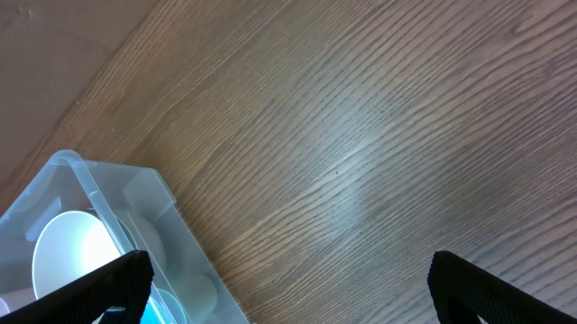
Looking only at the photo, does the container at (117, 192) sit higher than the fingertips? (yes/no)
Yes
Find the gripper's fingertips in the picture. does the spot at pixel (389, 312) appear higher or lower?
Lower
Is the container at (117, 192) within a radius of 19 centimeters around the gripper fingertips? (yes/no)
No
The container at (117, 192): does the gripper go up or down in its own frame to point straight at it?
Down
